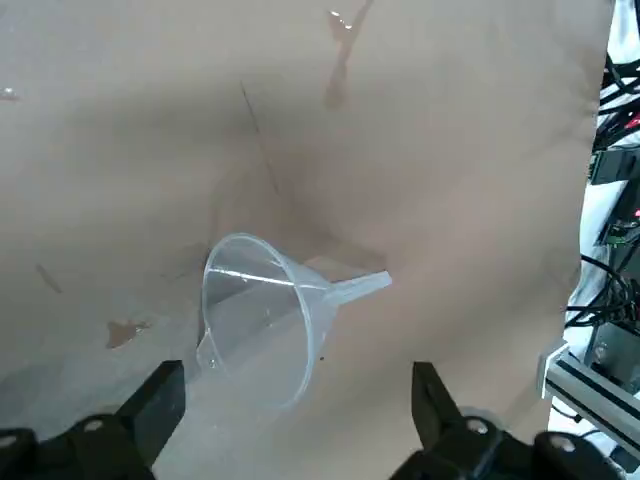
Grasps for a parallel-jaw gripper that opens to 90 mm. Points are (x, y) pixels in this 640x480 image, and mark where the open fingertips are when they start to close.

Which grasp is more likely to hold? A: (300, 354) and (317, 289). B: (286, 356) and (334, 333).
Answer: B

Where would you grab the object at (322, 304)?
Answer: [[277, 340], [341, 313]]

